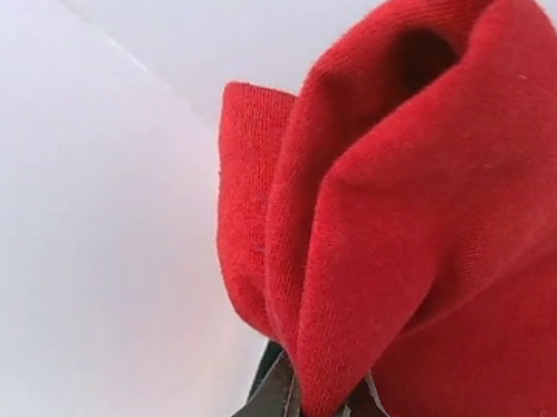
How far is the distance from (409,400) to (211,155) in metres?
0.344

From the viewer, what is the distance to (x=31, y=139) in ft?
1.155

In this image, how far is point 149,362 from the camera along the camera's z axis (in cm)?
42.1

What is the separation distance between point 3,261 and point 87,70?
0.389 ft

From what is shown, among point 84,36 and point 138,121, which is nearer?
point 84,36

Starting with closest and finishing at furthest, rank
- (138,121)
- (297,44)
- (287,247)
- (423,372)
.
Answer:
(287,247)
(423,372)
(297,44)
(138,121)

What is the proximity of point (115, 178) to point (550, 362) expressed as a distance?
30.9 centimetres

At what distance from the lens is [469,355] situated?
137 mm

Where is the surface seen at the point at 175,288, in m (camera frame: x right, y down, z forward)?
(-0.072, 0.057, 0.435)

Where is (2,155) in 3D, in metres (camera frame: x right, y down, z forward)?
(-0.143, -0.027, 0.340)

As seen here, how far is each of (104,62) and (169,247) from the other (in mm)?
127

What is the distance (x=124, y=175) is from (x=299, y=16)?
6.87 inches

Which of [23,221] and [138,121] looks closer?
[23,221]

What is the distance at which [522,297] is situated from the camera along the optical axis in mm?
143

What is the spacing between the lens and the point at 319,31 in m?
0.282

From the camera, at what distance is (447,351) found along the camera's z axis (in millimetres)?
136

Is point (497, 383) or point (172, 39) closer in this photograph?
point (497, 383)

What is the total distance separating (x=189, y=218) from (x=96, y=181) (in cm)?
7.8

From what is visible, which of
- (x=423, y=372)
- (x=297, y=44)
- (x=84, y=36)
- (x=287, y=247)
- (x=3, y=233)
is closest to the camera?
(x=287, y=247)

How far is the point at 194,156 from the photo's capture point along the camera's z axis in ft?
1.448

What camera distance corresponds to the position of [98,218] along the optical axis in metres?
0.387

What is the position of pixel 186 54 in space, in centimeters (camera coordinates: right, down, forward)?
(-5.0, -8.6, 35.8)

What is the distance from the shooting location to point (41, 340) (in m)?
0.363
